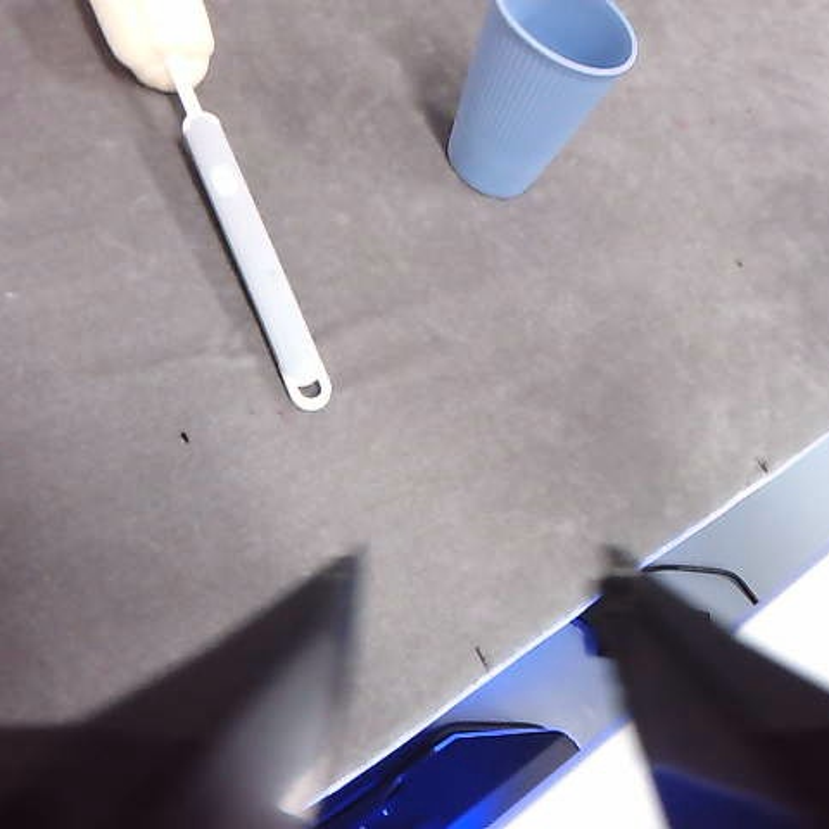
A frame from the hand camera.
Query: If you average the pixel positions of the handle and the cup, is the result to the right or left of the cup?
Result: left
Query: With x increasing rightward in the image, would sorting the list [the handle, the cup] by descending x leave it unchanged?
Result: no
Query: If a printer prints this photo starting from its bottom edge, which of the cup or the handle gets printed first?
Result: the handle
